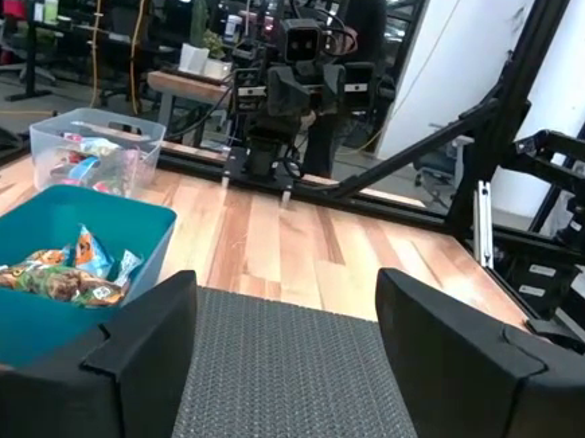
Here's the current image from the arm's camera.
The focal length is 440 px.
Comparing pixel x=11, y=11 with pixel x=11, y=320, the object at greater depth is pixel x=11, y=11.
The z-distance from the camera to pixel x=90, y=18 is 381.4cm.
As the crow flies, pixel x=11, y=320 to pixel x=521, y=65 is 75.6cm.
In camera coordinates, pixel x=519, y=106 has a depth of 72.6cm.
